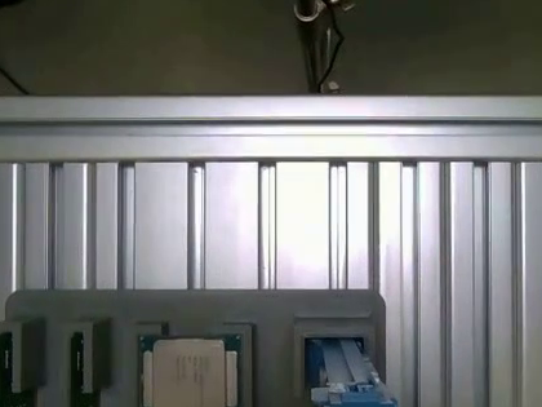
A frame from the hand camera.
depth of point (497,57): 109.5 cm
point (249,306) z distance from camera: 27.2 cm
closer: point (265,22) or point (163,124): point (163,124)
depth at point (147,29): 119.4 cm
